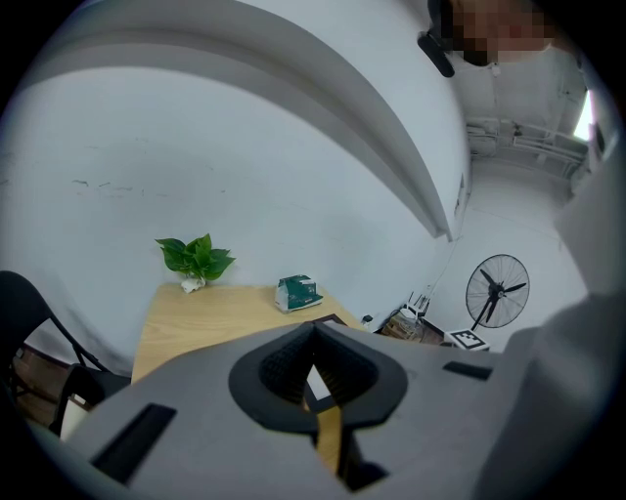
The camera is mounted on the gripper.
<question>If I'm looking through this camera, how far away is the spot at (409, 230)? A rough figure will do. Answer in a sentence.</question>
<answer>It's about 108 centimeters away.</answer>
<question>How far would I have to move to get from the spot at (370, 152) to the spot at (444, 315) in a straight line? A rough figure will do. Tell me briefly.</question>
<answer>Close to 292 centimeters.</answer>
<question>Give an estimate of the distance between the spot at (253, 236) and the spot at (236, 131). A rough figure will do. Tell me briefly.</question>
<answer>Roughly 32 centimeters in a straight line.</answer>
